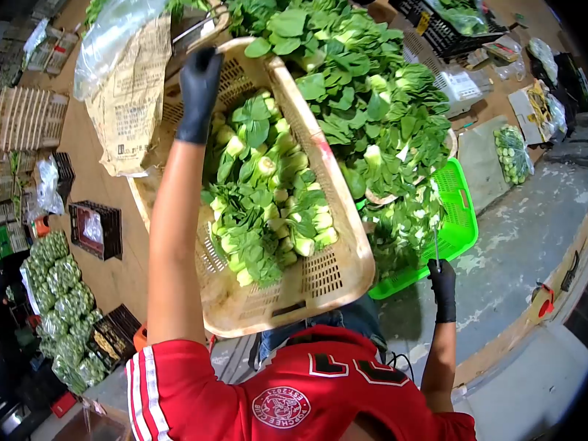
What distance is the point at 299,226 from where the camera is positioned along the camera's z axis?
2.493 feet

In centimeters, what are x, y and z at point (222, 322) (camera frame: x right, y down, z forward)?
(-19.7, 28.6, 56.6)

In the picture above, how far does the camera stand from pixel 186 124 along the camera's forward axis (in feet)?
0.91

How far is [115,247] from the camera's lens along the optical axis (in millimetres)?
1426

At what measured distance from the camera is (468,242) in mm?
956

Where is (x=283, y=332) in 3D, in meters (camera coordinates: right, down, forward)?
(-0.020, 0.254, 0.467)

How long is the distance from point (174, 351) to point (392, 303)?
1087mm

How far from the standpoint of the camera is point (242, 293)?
2.384 ft

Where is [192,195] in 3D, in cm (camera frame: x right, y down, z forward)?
(-14.3, -3.6, 29.6)

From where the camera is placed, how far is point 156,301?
0.22 meters

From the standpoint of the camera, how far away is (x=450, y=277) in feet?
1.36

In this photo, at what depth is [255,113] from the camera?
0.65m

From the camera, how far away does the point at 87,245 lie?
1.42m

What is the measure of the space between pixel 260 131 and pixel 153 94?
0.34m

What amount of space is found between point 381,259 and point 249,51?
104.0 centimetres

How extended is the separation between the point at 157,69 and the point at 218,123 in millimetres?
324

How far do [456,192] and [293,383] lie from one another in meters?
1.23
